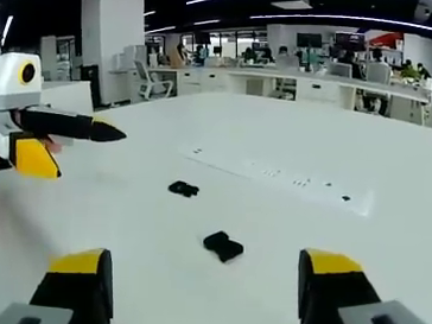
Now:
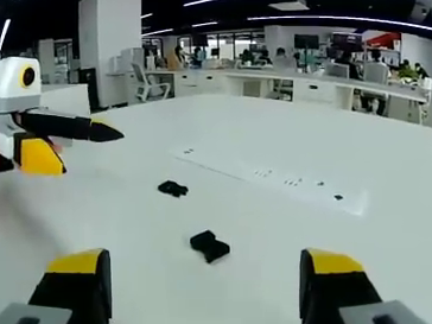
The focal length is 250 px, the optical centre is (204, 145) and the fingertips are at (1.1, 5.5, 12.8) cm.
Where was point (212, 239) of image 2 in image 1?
[225, 239]
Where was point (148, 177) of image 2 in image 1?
[156, 177]
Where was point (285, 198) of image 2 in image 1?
[295, 199]
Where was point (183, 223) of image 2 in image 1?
[194, 224]
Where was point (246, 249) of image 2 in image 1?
[259, 249]
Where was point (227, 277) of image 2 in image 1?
[240, 276]
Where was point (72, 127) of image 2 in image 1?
[73, 126]
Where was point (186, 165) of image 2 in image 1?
[196, 165]
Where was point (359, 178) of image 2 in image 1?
[364, 178]
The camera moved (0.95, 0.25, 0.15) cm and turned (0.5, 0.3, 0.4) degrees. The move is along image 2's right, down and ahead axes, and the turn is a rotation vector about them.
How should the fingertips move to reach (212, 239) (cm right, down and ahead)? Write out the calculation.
Match in image 1: (225, 239)
Lens distortion: too large to triangulate
Depth ~ 18.8 cm
Right of the camera ~ 0.6 cm
Down from the camera ~ 7.4 cm
Offset = (right, down, depth) - fingertips = (0.6, 7.4, 18.8) - (1.1, 5.5, 12.8) = (-0.5, 1.9, 6.0) cm
If I closed now, would that point be between the fingertips? no
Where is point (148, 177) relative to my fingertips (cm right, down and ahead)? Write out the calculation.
Match in image 1: (156, 177)
Lens distortion: small
Without the rotation = (156, 177) rotated by (-0.5, -0.3, -0.4) degrees = (155, 180)
Shift in x = 155 - 148 = 7 px, too small to triangulate
Depth ~ 30.6 cm
Right of the camera = (x - centre x) * depth / focal length = (148 - 204) * 30.6 / 250 = -6.9 cm
Down from the camera = (y - centre y) * depth / focal length = (177 - 145) * 30.6 / 250 = 3.9 cm
Offset = (right, down, depth) - fingertips = (-6.9, 3.9, 30.6) - (1.1, 5.5, 12.8) = (-8.0, -1.6, 17.8) cm
If I closed now, would that point be between the fingertips? no
